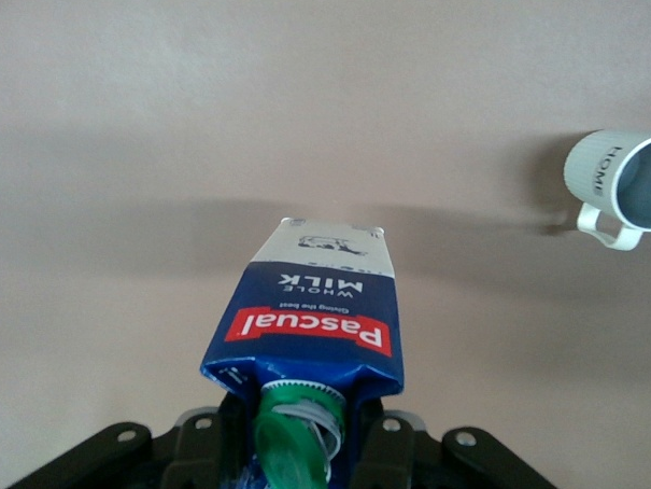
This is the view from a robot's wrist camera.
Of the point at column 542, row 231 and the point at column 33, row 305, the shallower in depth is the point at column 542, row 231.
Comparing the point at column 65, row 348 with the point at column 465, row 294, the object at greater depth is the point at column 65, row 348.
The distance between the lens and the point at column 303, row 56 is 41.9 centimeters.
